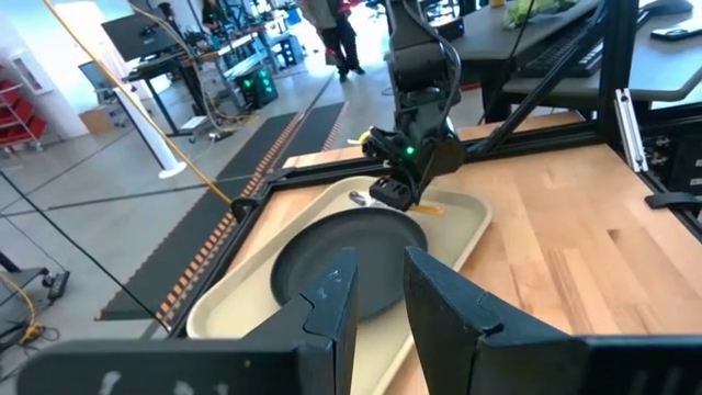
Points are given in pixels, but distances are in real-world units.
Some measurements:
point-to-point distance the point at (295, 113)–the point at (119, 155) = 2.60 m.
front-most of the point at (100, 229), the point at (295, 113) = The point at (100, 229).
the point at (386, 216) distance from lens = 0.64 m.
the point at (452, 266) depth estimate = 0.54 m.
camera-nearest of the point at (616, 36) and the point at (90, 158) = The point at (616, 36).
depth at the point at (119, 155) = 4.91 m.
